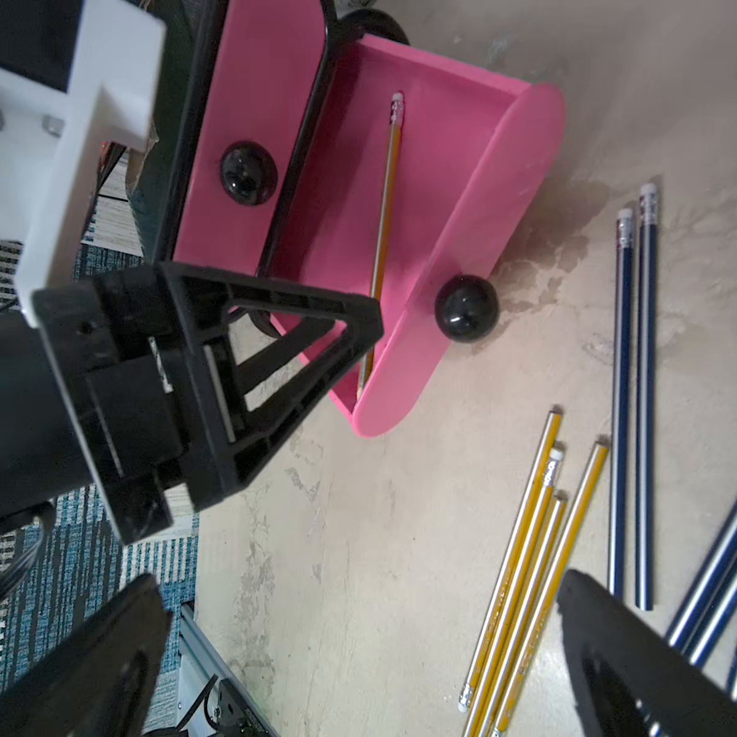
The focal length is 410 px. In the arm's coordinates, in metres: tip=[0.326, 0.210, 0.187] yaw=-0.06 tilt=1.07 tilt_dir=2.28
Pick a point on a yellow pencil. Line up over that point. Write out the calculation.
Yellow pencil: pixel (537, 618)
Spot straight below the gripper: (645, 532)
Error right in the picture ~ -0.062 m
Error up in the picture ~ -0.050 m
Picture right, in the arm's axes = (cos(yaw), sin(yaw)) = (cos(-0.06), sin(-0.06)) = (0.998, -0.060)
Picture up, in the arm's axes = (-sin(yaw), cos(yaw)) = (0.060, 0.998)
Move = error right * picture right + error up * picture up = -0.062 * (0.998, -0.060) + (-0.050) * (0.060, 0.998) = (-0.065, -0.046) m
New position = tip + move = (0.326, 0.210) + (-0.065, -0.046) = (0.261, 0.164) m
Length of the move = sqrt((-0.065)**2 + (-0.046)**2) = 0.080 m
Lined up before moving (within 0.02 m)? 0.080 >= 0.02, so no
